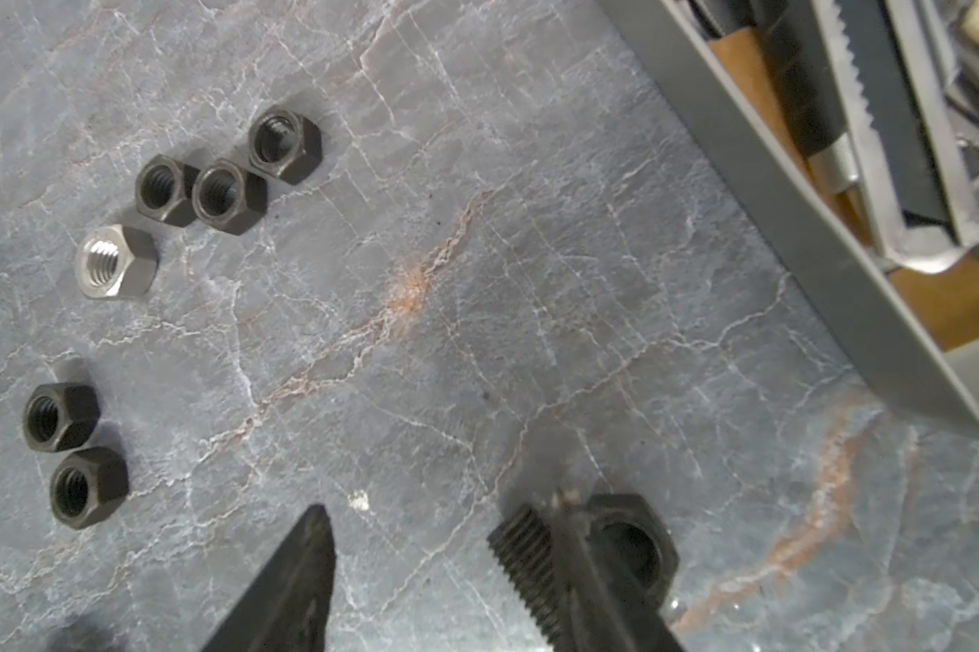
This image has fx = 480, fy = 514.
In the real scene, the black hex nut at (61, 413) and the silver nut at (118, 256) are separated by 5.3 centimetres, point to point.
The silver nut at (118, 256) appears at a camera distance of 16.4 centimetres.
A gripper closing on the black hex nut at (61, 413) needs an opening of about 2.5 centimetres.
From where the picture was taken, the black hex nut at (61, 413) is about 16.3 centimetres away.
